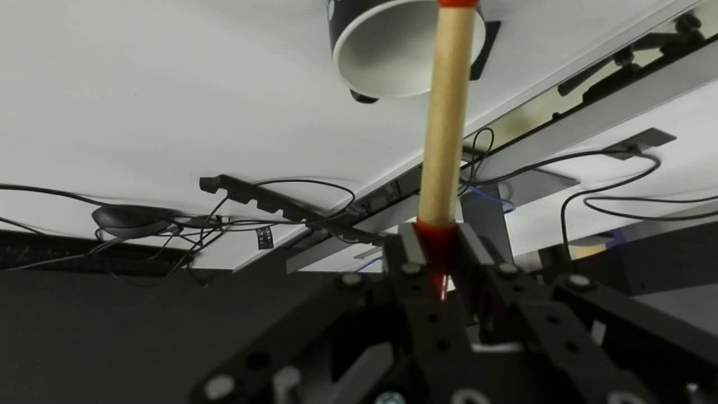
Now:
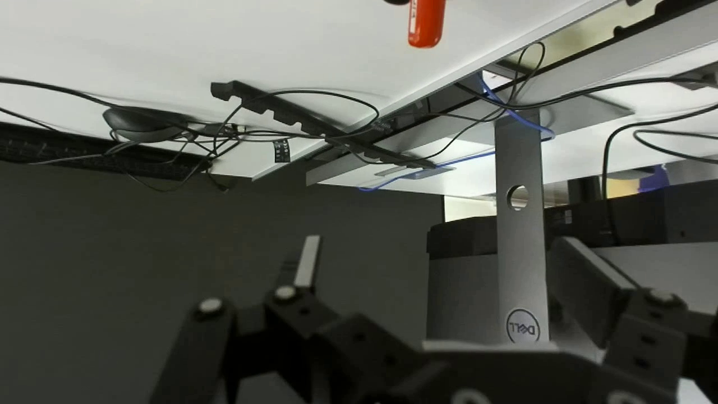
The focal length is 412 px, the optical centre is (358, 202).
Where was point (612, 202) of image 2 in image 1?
[576, 263]
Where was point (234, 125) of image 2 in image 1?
[219, 217]
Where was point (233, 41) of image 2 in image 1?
[222, 140]
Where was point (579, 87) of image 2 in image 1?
[528, 163]
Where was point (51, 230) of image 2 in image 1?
[21, 338]
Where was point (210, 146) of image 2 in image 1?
[195, 237]
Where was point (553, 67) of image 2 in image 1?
[503, 147]
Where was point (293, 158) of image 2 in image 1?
[275, 245]
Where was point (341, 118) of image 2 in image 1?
[320, 203]
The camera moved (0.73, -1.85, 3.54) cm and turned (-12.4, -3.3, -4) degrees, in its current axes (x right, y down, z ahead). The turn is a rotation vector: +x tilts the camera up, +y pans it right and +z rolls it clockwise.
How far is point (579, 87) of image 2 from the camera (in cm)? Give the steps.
Same point in image 1: (528, 163)
Lens distortion: small
With the camera's turn undone = (528, 163) rotated by (12.4, 3.3, 4) degrees = (570, 81)
Shift in x = 570 - 579 = -9 px, too small to triangulate
Depth ≈ 52.1 cm
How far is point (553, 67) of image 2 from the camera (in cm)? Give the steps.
Same point in image 1: (503, 147)
Lens distortion: small
With the camera's turn undone = (503, 147) rotated by (12.4, 3.3, 4) degrees = (546, 62)
Shift in x = 546 - 553 = -7 px, too small to triangulate
Depth ≈ 54.9 cm
